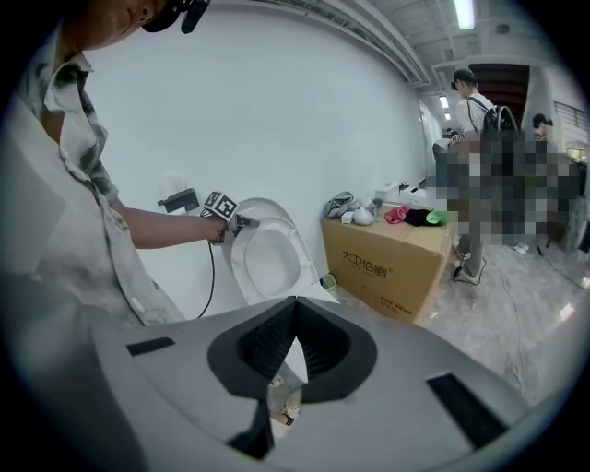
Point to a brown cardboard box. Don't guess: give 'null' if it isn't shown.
column 392, row 262
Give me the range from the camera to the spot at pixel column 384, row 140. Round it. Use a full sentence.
The picture puts the spot at pixel column 384, row 140 at a depth of 141 centimeters.
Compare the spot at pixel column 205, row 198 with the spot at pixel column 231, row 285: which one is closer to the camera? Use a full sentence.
Looking at the spot at pixel column 205, row 198 and the spot at pixel column 231, row 285, the camera sits closer to the spot at pixel column 205, row 198.
